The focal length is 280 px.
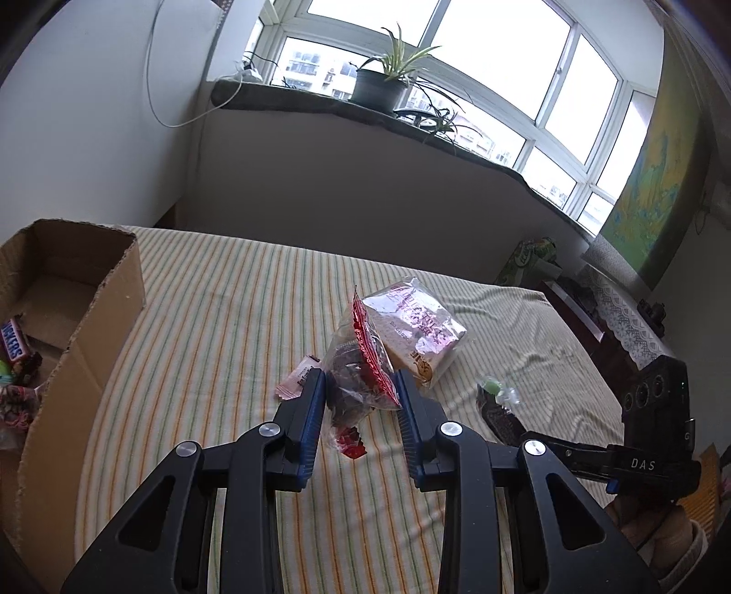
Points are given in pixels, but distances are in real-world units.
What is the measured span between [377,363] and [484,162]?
803 mm

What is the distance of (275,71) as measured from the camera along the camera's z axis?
0.947 metres

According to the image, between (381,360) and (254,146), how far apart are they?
663mm

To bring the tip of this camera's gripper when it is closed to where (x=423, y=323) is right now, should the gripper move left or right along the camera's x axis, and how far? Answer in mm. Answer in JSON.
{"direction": "right", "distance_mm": 55}

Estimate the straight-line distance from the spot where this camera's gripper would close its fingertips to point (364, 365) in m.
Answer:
0.027

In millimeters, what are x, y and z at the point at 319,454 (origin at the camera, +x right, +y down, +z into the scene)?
(-26, 94, 157)

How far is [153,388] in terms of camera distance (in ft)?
0.472

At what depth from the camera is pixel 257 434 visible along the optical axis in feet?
0.248

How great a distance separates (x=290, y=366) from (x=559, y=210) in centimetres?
109.4

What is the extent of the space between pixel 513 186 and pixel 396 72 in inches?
19.52

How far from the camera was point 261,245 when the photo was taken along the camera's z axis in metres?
0.304

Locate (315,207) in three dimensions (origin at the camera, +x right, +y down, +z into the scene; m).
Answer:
(-0.117, -0.254, 0.700)

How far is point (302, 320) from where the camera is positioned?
0.243 m

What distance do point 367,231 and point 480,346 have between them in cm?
54.6

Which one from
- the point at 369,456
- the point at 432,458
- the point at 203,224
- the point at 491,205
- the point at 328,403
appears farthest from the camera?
the point at 491,205

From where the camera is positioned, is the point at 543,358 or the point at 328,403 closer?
the point at 328,403

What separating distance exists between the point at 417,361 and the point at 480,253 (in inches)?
32.67

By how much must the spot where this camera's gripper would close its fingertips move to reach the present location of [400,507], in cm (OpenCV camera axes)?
(2.5, 9.3, 1.2)

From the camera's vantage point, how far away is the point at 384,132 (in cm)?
60.0

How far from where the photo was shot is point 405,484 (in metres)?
0.156

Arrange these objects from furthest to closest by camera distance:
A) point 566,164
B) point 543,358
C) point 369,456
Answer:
point 566,164 → point 543,358 → point 369,456

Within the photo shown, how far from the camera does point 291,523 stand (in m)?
0.116

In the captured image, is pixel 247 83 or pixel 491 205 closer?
pixel 247 83

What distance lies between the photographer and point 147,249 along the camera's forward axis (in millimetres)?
234

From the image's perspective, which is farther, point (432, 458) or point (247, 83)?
point (247, 83)

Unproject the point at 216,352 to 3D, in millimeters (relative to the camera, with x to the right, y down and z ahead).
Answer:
(-106, 36, 185)

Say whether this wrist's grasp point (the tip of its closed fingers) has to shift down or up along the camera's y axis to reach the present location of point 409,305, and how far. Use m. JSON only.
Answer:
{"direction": "up", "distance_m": 0.034}
